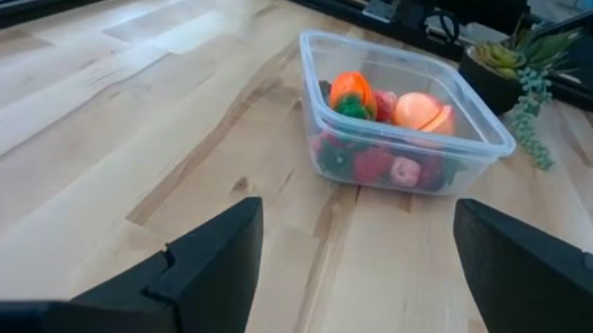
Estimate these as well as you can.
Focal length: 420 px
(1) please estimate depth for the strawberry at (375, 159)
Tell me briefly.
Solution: In camera coordinates, the strawberry at (375, 159) has a depth of 32.2 centimetres.
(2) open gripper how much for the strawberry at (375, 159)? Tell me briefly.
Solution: The real width of the strawberry at (375, 159) is roughly 3.6 centimetres.
